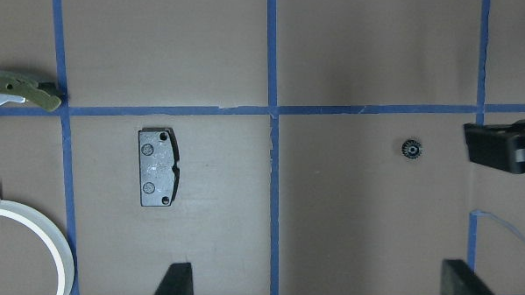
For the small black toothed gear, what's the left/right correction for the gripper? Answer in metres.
right 0.122
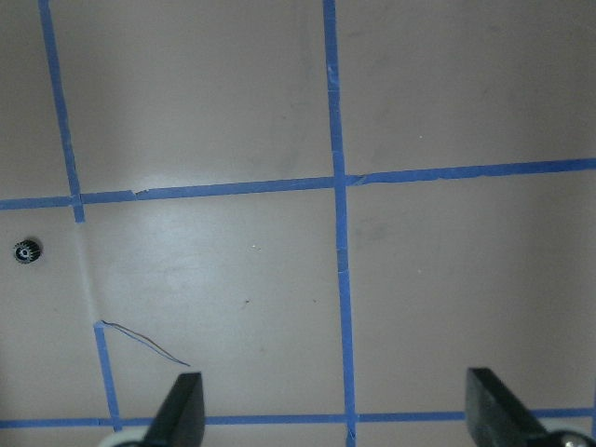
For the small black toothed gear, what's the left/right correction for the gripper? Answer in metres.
left 0.272
